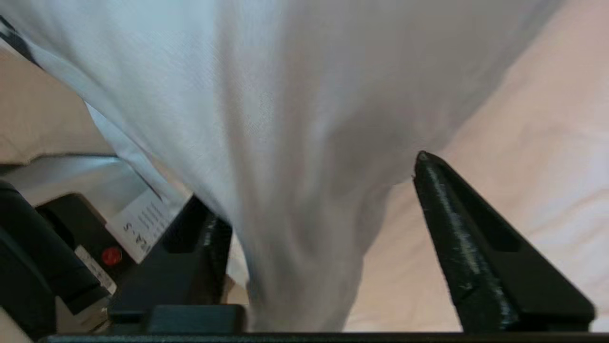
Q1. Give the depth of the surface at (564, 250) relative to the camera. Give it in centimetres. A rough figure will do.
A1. Approximately 24 centimetres

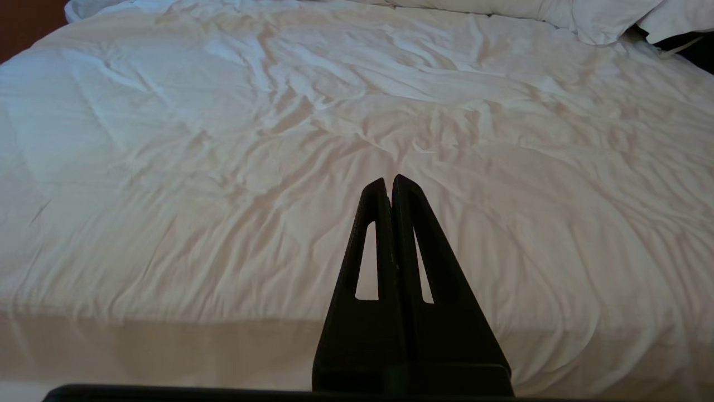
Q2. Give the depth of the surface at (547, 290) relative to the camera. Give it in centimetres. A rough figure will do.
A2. Approximately 41 centimetres

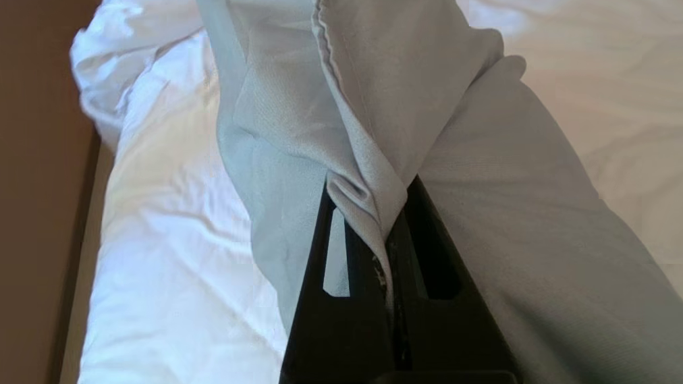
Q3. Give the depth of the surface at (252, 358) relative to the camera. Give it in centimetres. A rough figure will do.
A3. Approximately 53 centimetres

